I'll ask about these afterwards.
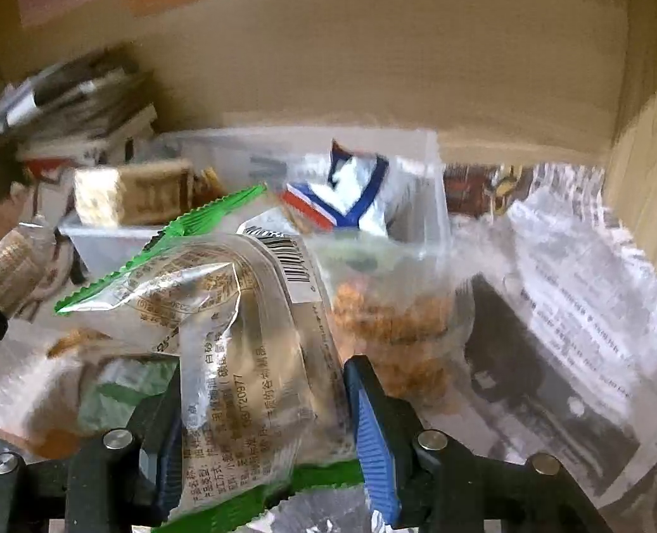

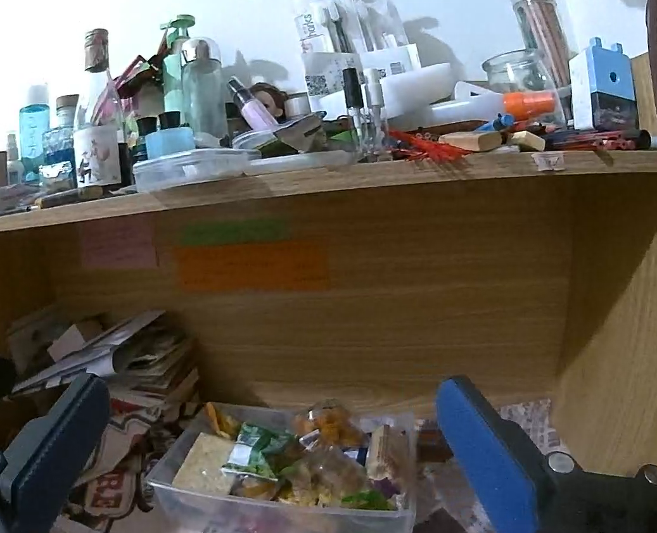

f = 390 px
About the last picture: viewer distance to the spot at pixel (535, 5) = 29.9 centimeters.
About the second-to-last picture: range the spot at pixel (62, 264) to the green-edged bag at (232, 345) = 31.4 centimeters.
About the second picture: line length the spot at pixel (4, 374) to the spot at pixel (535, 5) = 51.2 centimeters.
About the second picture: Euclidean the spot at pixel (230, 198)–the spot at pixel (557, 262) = 39.5 centimeters.
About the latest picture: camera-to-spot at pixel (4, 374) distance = 11.7 centimeters.
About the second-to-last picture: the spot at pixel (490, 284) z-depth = 26.4 centimeters.
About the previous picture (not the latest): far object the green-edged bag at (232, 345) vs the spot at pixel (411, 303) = The spot at pixel (411, 303).
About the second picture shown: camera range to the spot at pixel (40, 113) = 36.1 centimeters.
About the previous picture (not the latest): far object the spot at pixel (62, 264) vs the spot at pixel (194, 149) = The spot at pixel (194, 149).
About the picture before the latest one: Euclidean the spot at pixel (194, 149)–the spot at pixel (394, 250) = 26.3 centimeters.
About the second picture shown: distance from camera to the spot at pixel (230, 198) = 24.4 centimeters.
